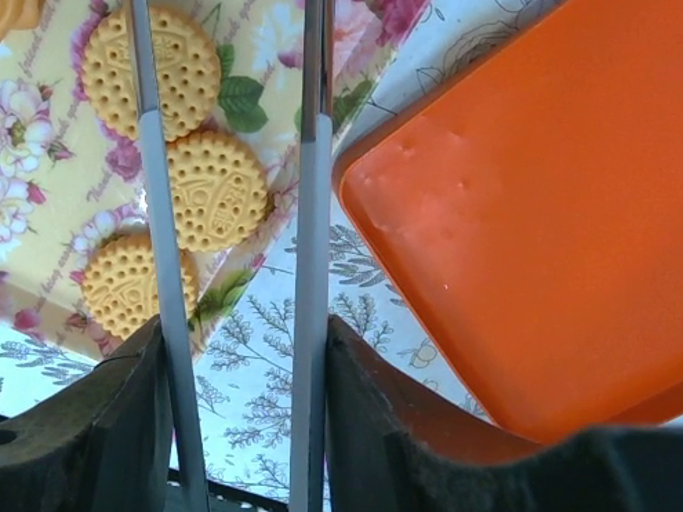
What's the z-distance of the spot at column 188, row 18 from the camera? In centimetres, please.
Close to 20.1 centimetres.
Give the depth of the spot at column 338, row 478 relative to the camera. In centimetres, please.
I'd estimate 10.7 centimetres.
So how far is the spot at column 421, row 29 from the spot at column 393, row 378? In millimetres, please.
About 165 millimetres.
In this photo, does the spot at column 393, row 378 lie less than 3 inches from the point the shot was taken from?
no
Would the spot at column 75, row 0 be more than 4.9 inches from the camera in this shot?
yes
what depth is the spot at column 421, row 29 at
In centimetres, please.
Close to 22.8 centimetres.
